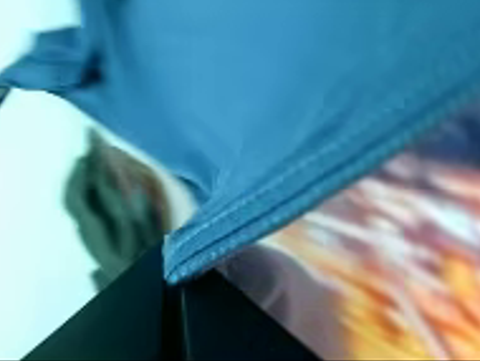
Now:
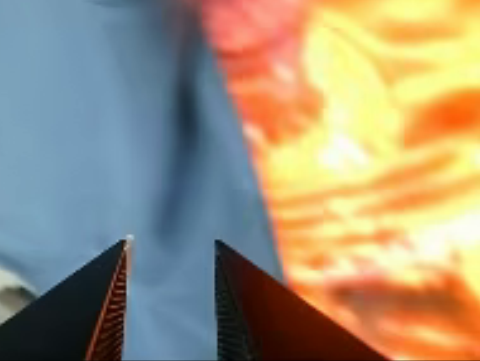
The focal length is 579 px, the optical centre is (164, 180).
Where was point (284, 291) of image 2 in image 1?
on the gripper
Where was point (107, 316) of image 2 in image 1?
on the gripper
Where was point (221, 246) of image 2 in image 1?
on the gripper
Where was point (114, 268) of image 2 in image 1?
on the gripper
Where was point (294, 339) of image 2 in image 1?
on the gripper
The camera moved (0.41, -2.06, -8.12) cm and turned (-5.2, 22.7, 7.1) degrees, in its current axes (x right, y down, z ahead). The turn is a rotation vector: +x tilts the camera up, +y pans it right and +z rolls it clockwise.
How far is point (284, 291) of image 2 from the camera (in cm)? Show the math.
Same point in image 1: it moves with the camera, so can't triangulate
Estimated depth ≈ 13.0 cm
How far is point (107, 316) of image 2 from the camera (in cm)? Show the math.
Same point in image 1: it moves with the camera, so can't triangulate
Estimated depth ≈ 13.1 cm
